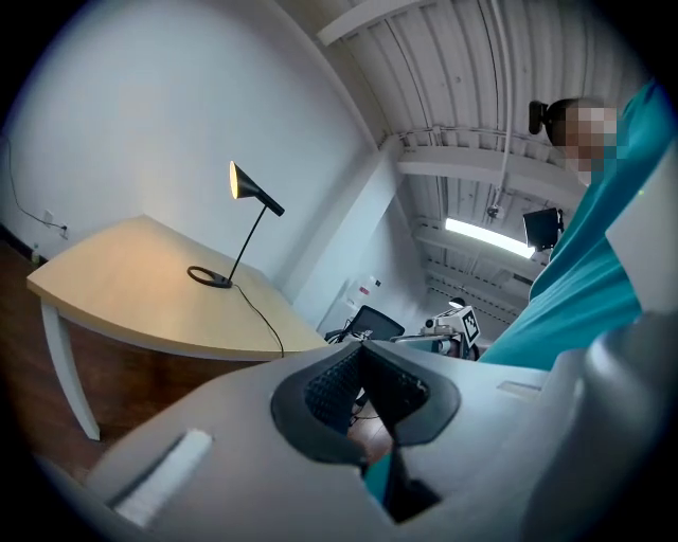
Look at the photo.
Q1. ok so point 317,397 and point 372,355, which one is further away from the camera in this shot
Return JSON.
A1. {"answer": "point 372,355"}

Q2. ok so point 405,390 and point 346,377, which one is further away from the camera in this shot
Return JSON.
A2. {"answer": "point 346,377"}

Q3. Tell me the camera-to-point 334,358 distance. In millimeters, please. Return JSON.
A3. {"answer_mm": 85}

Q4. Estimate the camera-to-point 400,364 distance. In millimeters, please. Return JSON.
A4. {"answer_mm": 72}

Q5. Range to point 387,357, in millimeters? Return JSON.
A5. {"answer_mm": 81}

